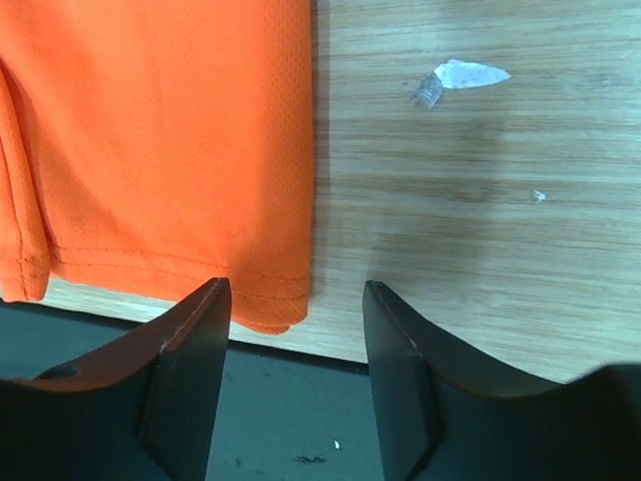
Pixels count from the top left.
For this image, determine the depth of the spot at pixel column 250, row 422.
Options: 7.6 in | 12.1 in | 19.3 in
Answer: 7.6 in
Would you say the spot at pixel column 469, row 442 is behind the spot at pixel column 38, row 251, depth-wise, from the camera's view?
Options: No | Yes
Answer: No
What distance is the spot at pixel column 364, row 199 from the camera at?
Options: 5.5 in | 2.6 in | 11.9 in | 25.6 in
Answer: 5.5 in
